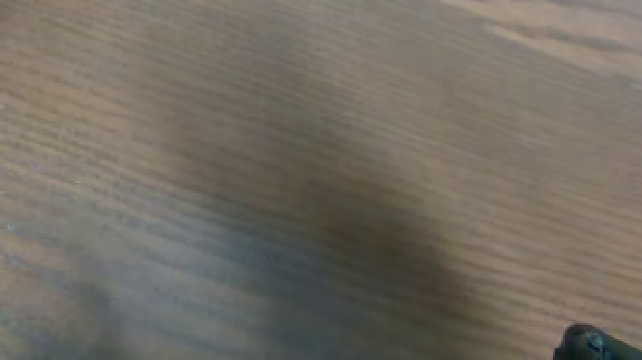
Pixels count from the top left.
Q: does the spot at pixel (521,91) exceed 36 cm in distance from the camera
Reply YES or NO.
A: NO
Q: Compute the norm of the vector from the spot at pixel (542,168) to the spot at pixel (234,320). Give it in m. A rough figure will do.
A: 0.14 m
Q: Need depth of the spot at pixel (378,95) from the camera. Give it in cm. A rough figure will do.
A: 24 cm
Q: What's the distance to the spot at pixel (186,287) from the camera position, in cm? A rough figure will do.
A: 18 cm
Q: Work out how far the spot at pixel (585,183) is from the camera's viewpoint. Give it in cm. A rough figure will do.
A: 26 cm
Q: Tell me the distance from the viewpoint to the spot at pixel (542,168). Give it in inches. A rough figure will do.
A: 10 in
